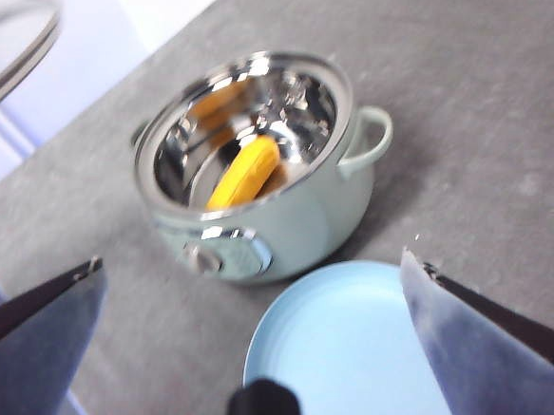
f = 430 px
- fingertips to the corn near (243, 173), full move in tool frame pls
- left: 1.4 cm / down: 8.3 cm / forward: 32.5 cm
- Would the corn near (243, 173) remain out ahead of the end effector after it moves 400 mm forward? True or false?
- false
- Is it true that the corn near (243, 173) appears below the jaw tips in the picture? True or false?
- false
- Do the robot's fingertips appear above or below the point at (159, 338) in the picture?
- above
